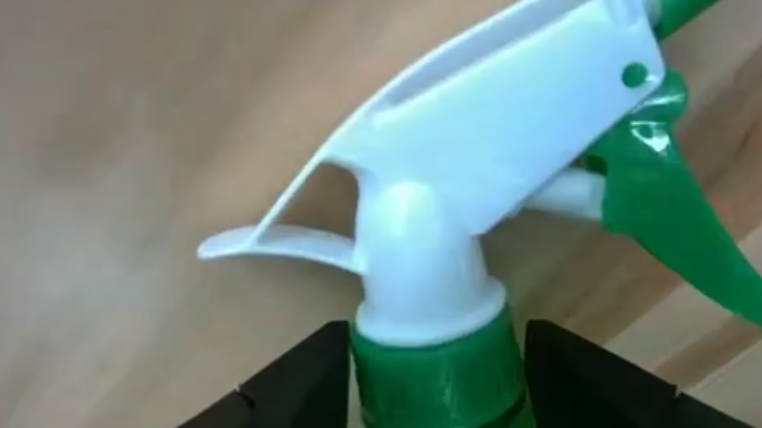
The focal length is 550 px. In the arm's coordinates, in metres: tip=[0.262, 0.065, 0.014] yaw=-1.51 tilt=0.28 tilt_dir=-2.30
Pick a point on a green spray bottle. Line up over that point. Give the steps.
Green spray bottle: at (477, 316)
Going straight down, the gripper lands at: (438, 355)
Offset right in the picture ≈ 0.003 m
Offset up in the picture ≈ 0.018 m
Picture right, in the arm's axes = (cos(yaw), sin(yaw)) = (cos(-1.51), sin(-1.51)) = (0.061, -0.998)
Picture up, in the arm's axes = (-sin(yaw), cos(yaw)) = (0.998, 0.061)
Move = offset right × picture right + offset up × picture up = 0.003 × (0.061, -0.998) + 0.018 × (0.998, 0.061) = (0.018, -0.002) m
Target = tip + move = (0.262, 0.065) + (0.018, -0.002) = (0.280, 0.063) m
Distance to move = √(0.018² + (-0.002)²) = 0.018 m
Lined up already (within 0.02 m)? 0.018 < 0.02, so yes
